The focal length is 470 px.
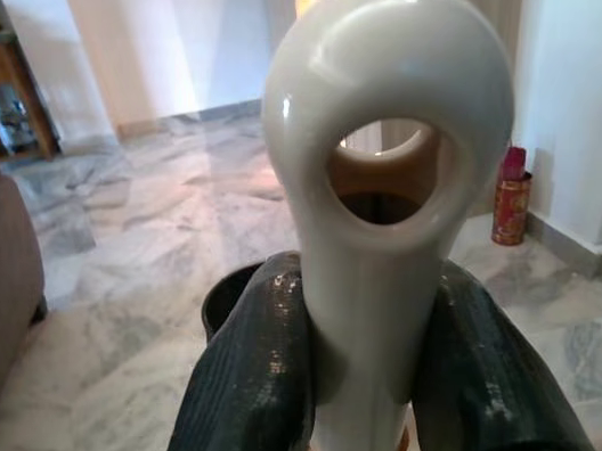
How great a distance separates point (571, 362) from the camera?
1.010 m

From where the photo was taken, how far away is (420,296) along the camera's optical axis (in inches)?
2.58

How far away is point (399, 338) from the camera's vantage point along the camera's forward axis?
0.068m

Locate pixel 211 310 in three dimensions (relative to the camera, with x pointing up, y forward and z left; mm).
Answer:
(-176, 971, 184)

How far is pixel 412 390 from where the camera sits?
0.083 meters

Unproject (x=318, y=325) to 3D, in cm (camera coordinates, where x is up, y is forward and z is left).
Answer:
(-1.6, 7.5, -0.3)

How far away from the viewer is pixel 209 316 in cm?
95.1

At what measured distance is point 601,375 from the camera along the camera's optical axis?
3.183 ft

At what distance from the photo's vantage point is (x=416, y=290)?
0.065 metres

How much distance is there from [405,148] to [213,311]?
0.951m

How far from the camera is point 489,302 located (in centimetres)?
8.5

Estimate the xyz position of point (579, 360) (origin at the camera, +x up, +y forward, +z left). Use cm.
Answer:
(-30.5, 101.0, -63.0)

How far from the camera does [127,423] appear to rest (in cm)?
106.3
